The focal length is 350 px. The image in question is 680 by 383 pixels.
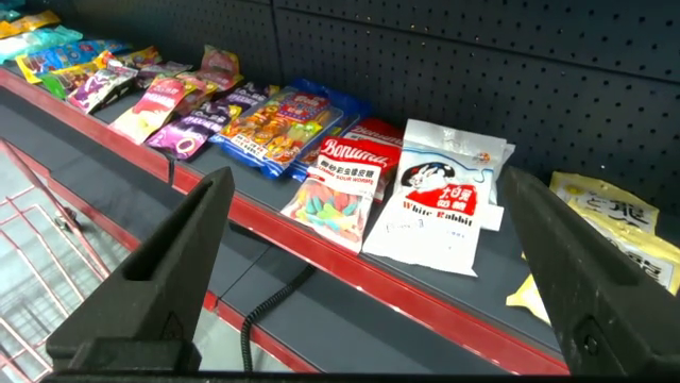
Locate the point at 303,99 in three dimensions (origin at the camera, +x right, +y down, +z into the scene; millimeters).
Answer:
(-70, -176, 646)

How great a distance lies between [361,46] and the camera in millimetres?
598

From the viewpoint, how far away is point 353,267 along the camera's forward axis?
0.455m

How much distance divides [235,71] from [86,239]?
0.689m

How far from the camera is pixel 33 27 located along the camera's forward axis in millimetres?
1044

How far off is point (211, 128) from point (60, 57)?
523 mm

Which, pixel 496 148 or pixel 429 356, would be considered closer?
pixel 496 148

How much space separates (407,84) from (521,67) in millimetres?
176

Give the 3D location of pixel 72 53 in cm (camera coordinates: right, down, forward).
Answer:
(-66.1, -34.8, 85.1)

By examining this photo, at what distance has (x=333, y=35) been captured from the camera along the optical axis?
0.614 metres

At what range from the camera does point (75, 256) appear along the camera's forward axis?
1043mm

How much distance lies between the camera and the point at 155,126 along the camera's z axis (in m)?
0.651

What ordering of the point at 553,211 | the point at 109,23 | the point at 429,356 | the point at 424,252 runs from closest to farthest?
the point at 553,211
the point at 424,252
the point at 429,356
the point at 109,23

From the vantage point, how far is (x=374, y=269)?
0.442 meters

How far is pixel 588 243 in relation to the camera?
0.089m

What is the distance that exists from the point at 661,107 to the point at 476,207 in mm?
257

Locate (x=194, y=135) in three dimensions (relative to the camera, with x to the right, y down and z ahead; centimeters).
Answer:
(-25.8, -10.4, 61.3)

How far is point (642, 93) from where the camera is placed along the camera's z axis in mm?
436

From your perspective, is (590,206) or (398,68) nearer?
(590,206)

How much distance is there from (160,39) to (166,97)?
12.92 inches

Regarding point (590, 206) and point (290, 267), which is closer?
point (590, 206)

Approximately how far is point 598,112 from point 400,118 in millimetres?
297

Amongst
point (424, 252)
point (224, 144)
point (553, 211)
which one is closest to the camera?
point (553, 211)
